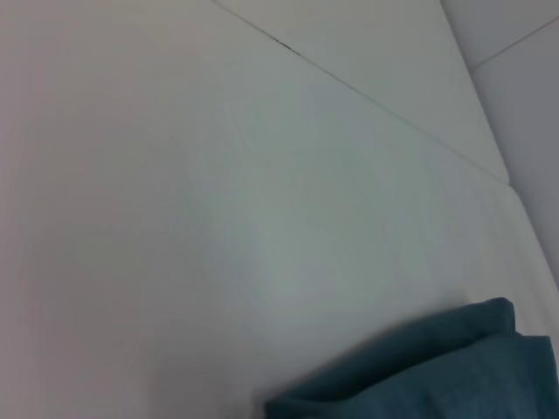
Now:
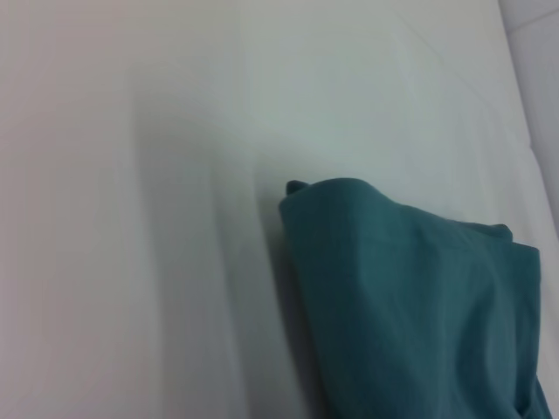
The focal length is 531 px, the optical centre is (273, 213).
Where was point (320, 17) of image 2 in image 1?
[230, 96]
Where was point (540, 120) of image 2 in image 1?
[515, 154]
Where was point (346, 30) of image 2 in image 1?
[265, 104]
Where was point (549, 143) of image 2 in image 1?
[529, 177]
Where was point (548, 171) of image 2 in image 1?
[532, 207]
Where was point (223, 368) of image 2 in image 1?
out of view
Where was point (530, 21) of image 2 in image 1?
[490, 55]
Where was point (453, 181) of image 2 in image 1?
[417, 244]
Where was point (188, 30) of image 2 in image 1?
[33, 143]
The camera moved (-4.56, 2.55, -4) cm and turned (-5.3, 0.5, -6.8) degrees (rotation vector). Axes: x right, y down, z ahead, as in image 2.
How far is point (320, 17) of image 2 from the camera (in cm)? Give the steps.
In image 1: (230, 96)
Lens distortion: small
With the camera's turn undone = (230, 96) rotated by (5.3, -0.5, 6.8) degrees = (242, 39)
Parallax in x = 242 - 320 = -78 px
Pixels from centre = 242 - 273 = -31 px
Depth = (focal length × move right - pixels from centre × move ahead) / parallax = (531 × (-4.56) - (-31) × (-4)) / (-78) = (-2421.36 - 124) / (-78) = -2545.36 / (-78) = 32.6 cm
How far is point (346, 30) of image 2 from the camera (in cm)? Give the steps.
In image 1: (265, 104)
Lens distortion: small
With the camera's turn undone = (265, 104) rotated by (5.3, -0.5, 6.8) degrees = (276, 51)
Parallax in x = 276 - 346 = -70 px
Pixels from centre = 276 - 273 = 3 px
Depth = (focal length × move right - pixels from centre × move ahead) / parallax = (531 × (-4.56) - 3 × (-4)) / (-70) = (-2421.36 - (-12)) / (-70) = -2409.36 / (-70) = 34.4 cm
